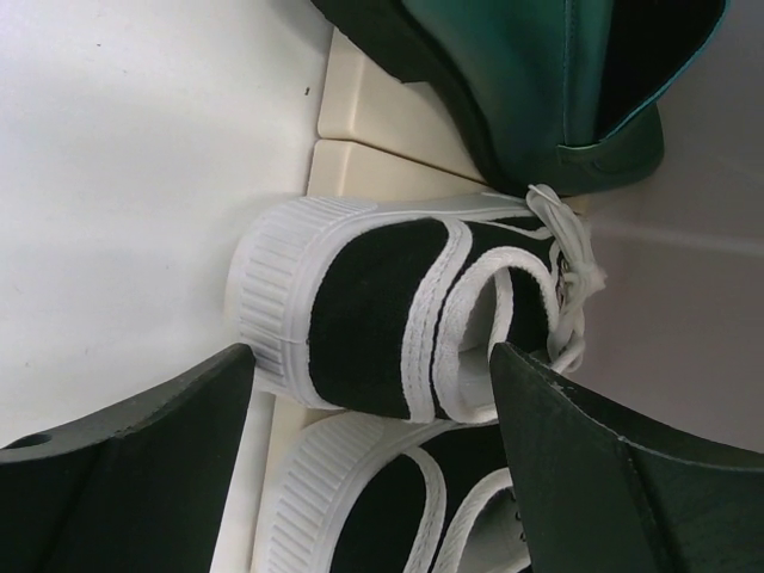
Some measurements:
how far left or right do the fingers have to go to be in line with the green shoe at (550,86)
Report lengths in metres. Right: 0.065m.
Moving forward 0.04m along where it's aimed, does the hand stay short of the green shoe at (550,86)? Yes.
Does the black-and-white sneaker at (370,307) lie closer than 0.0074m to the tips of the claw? No.
